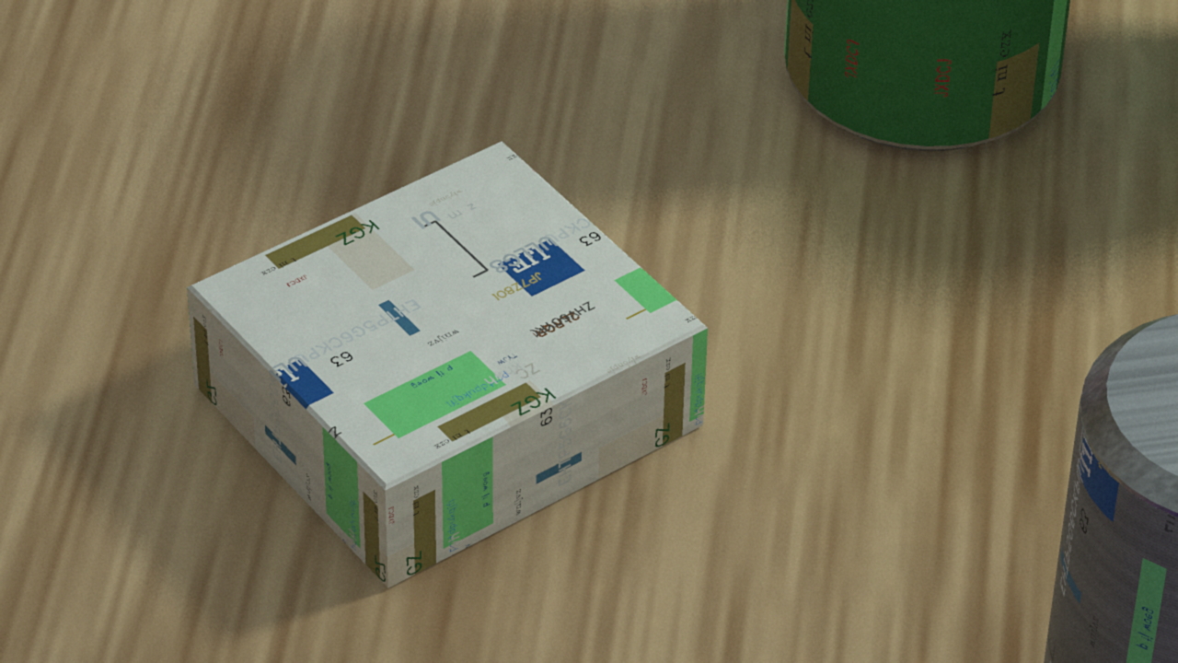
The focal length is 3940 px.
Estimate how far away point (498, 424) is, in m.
0.81
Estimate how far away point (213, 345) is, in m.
0.84
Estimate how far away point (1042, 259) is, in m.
0.90
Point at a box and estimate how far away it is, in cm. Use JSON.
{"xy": [446, 360], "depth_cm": 82.5}
